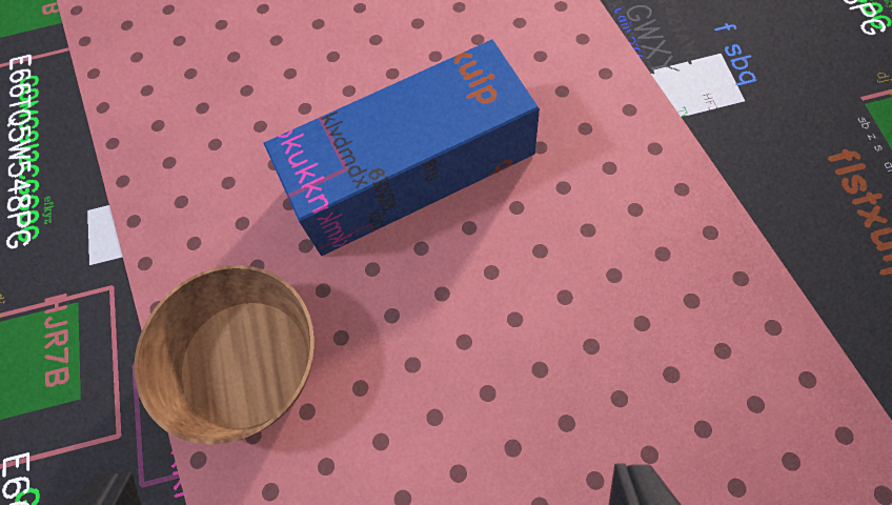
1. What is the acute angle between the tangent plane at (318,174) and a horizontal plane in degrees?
0
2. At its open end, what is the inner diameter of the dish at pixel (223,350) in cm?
6.3
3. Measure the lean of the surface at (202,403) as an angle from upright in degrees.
90
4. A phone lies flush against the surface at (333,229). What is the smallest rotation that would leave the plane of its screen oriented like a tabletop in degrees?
90
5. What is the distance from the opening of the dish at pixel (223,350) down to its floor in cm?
2.1
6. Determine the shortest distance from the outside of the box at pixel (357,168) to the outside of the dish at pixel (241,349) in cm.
1.9
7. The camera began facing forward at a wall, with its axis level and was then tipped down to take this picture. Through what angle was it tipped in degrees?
67
